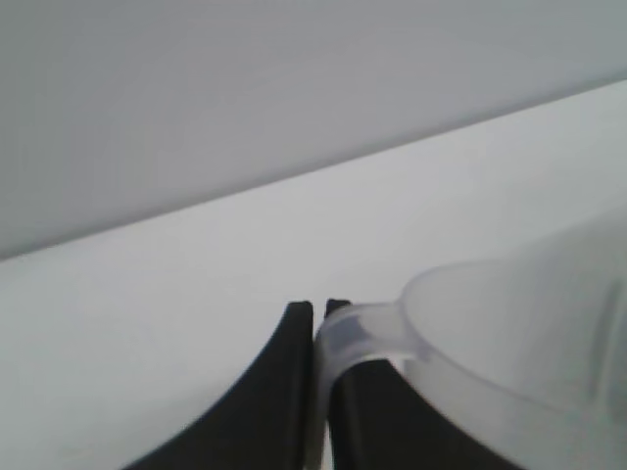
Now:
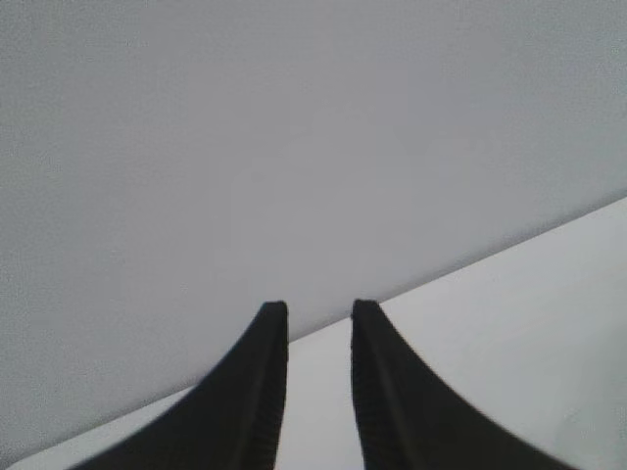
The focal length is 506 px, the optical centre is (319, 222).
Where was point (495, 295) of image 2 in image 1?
[356, 202]
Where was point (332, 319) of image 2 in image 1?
[126, 215]
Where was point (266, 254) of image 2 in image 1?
[8, 90]
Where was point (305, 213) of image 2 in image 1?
[81, 32]
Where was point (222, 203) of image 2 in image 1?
out of view
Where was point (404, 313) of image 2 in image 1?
[230, 216]
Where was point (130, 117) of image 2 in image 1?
out of view
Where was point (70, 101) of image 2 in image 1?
out of view
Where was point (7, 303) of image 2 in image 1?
out of view
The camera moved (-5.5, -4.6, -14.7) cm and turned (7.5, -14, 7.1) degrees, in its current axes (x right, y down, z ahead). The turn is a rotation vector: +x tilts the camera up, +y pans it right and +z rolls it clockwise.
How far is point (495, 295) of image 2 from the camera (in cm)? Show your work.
In image 1: (356, 202)
Lens distortion: small
Corrected for the turn = (356, 202) rotated by (-7.5, 14, -7.1) degrees = (487, 257)
Shift in y = 257 − 295 = -38 px
Pixels from centre = 257 − 222 = 35 px
Depth = (focal length × move down − pixels from centre × move ahead) ÷ shift = (506 × (-4.6) − 35 × (-14.7)) ÷ (-38) = (-2327.6 − (-514.5)) ÷ (-38) = -1813.1 ÷ (-38) = 47.7 cm
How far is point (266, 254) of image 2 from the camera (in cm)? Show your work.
In image 1: (8, 90)
Lens distortion: small
Corrected for the turn = (8, 90) rotated by (-7.5, 14, -7.1) degrees = (155, 196)
Shift in x = 155 − 266 = -111 px
Pixels from centre = 155 − 319 = -164 px
Depth = (focal length × move right − pixels from centre × move ahead) ÷ shift = (506 × (-5.5) − (-164) × (-14.7)) ÷ (-111) = (-2783 − 2410.8) ÷ (-111) = -5193.8 ÷ (-111) = 46.8 cm
